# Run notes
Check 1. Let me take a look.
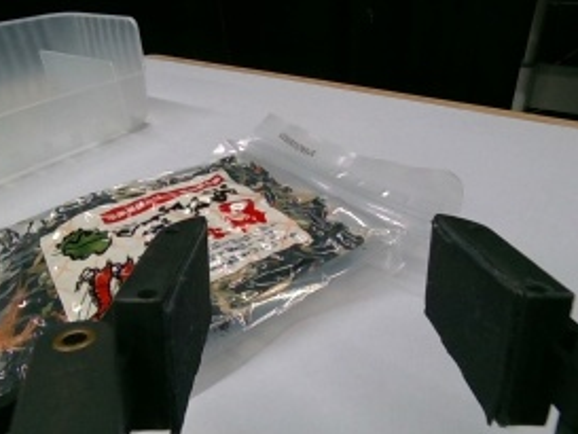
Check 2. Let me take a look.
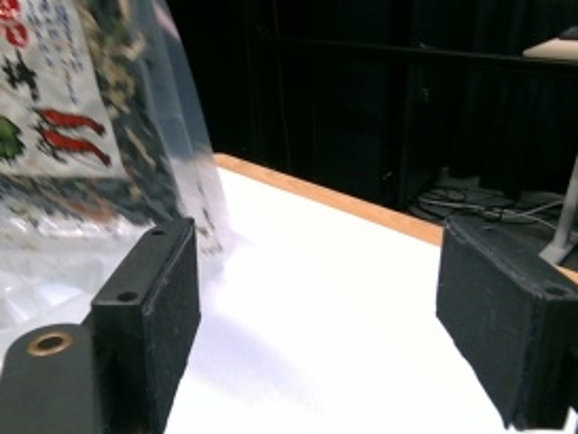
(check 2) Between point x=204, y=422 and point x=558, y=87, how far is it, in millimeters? Somewhere around 2039 mm.
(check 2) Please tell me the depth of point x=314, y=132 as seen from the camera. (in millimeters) 1867 mm from the camera.
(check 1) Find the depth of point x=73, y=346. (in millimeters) It's roughly 63 mm from the lens.
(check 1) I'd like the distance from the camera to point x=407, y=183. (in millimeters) Somewhere near 311 mm.
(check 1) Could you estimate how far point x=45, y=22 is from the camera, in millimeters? 448 mm from the camera.
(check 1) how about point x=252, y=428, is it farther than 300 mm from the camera no
